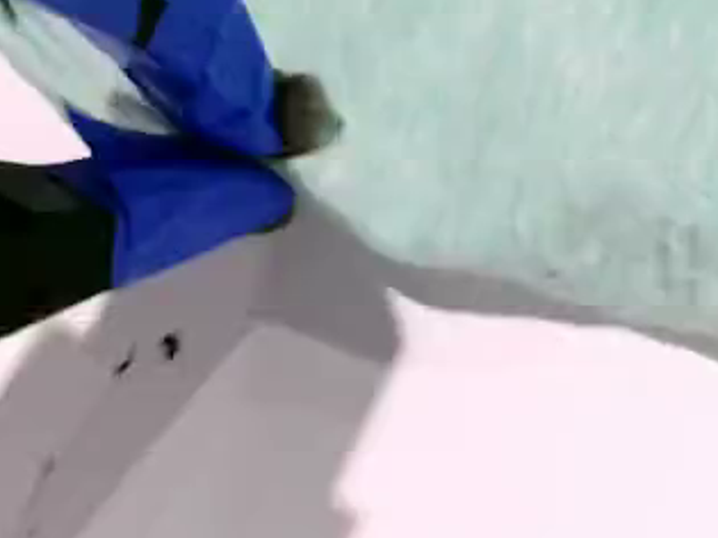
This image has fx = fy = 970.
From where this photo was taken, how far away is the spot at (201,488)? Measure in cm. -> 12cm.
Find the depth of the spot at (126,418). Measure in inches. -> 5in.
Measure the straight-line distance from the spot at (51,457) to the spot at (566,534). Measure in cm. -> 7cm.
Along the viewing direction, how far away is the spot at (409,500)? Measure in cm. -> 11cm.
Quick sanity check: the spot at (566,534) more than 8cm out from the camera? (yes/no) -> Yes.
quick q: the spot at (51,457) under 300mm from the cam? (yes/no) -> Yes.
